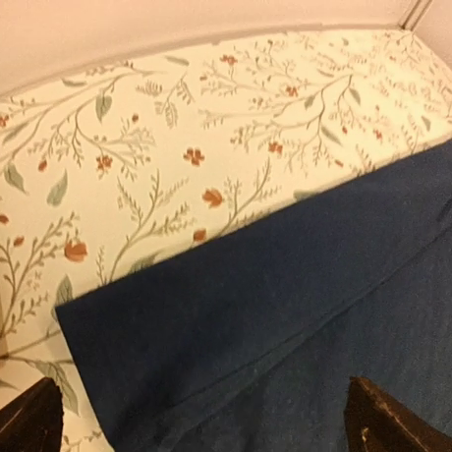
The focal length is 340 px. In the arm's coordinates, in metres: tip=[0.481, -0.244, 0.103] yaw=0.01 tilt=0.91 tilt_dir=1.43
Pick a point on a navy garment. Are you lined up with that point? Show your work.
Navy garment: pixel (218, 356)
Spot straight below the gripper: (173, 391)
Offset right in the picture: about 0.028 m
Offset up in the picture: about 0.022 m
Picture right, in the arm's axes = (cos(yaw), sin(yaw)) = (cos(0.01), sin(0.01)) = (1.000, 0.010)
Picture up, in the arm's axes = (-sin(yaw), cos(yaw)) = (-0.010, 1.000)
Move = offset right * picture right + offset up * picture up = 0.028 * (1.000, 0.010) + 0.022 * (-0.010, 1.000) = (0.028, 0.022) m
New position = tip + move = (0.481, -0.244) + (0.028, 0.022) = (0.509, -0.222) m
Length of the move = sqrt(0.028^2 + 0.022^2) = 0.036 m
Lined up (within 0.02 m)? 0.036 >= 0.02, so no
